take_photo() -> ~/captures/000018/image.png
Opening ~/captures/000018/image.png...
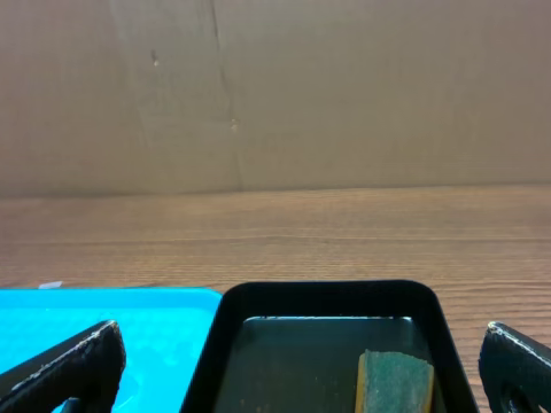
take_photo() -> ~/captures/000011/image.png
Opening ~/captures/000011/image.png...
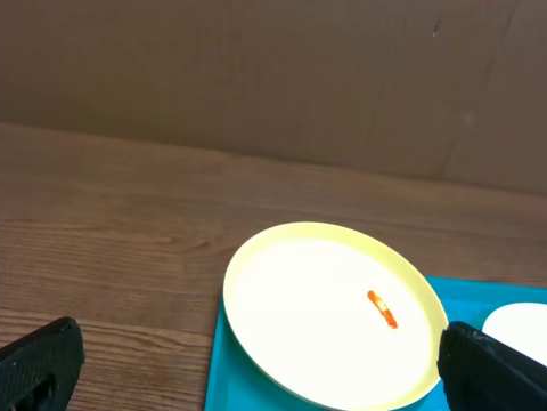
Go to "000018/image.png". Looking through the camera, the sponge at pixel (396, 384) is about 24.7cm away.
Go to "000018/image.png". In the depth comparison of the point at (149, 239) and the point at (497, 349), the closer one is the point at (497, 349).
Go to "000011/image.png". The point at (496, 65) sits 54.4cm from the camera.
